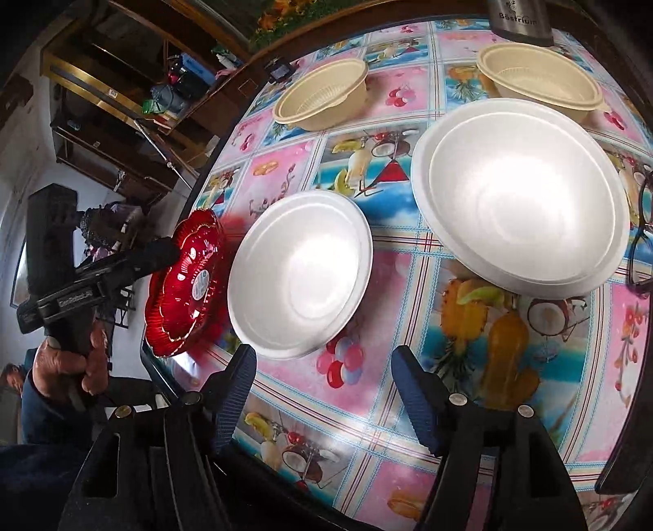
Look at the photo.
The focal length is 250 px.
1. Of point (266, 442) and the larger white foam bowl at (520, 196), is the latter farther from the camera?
no
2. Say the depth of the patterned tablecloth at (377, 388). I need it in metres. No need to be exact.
0.16m
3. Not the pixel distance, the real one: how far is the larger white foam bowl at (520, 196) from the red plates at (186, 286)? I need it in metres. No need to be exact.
0.42m
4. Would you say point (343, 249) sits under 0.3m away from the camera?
yes
